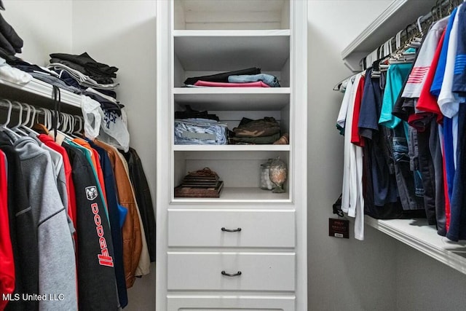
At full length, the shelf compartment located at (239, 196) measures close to 0.6 m.
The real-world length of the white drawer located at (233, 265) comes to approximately 0.6 m.
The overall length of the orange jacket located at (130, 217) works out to 0.7 m.
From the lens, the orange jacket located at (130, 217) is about 1.6 m away.
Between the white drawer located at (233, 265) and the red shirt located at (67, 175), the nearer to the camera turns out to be the red shirt.
